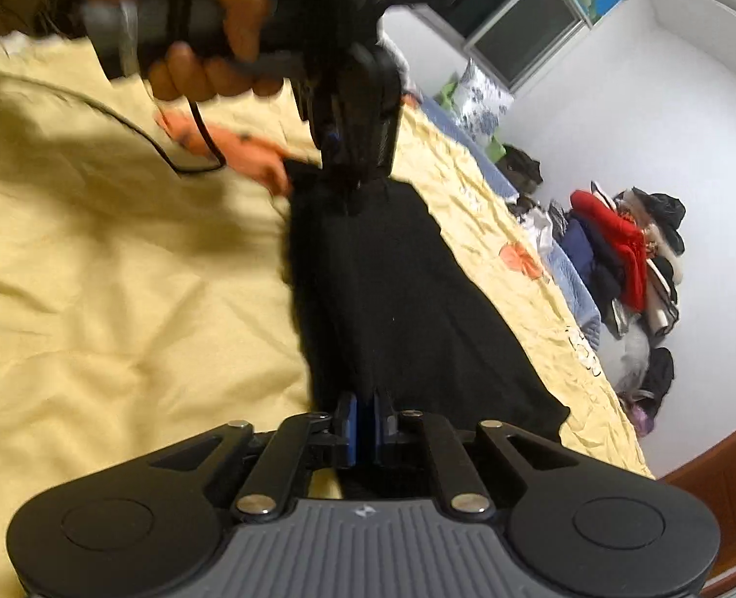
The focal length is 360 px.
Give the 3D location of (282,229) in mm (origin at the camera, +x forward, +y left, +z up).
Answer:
(204, 50, 41)

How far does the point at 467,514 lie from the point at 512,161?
280.5 centimetres

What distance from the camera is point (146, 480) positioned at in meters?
0.05

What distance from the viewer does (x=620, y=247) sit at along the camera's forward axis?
138.3 centimetres

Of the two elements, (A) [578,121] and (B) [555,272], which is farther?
(A) [578,121]

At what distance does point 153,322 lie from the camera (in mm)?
121

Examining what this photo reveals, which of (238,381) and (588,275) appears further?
(588,275)

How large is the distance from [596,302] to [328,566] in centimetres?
181.6

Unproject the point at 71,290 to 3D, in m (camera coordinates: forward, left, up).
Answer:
(0.103, 0.112, 0.005)

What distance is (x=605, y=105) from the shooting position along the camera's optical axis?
2.05 m

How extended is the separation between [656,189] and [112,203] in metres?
2.71

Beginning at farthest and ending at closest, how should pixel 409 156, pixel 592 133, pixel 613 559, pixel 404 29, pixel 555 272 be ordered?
1. pixel 592 133
2. pixel 404 29
3. pixel 555 272
4. pixel 409 156
5. pixel 613 559

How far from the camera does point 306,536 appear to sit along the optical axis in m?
0.05

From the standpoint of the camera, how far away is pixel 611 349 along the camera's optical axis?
4.786ft

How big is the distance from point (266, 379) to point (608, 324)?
6.052ft

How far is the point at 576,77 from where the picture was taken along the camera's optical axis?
221.5cm

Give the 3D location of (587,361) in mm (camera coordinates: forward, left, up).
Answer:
(444, -313, -85)

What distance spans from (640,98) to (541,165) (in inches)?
41.34

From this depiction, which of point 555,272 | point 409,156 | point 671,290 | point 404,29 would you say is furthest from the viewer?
point 404,29

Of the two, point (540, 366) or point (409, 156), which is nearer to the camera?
point (540, 366)

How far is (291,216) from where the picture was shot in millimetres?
216

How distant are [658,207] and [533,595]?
6.974 feet

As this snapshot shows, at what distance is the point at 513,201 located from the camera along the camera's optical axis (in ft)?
2.67
